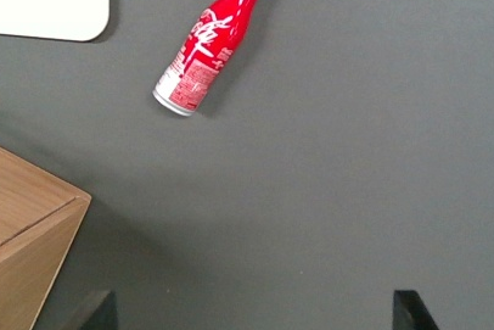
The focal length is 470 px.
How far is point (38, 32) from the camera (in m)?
0.564
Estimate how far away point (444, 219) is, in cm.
58.1
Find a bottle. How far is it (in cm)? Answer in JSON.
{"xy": [215, 37], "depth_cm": 50.3}
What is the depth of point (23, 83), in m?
0.578
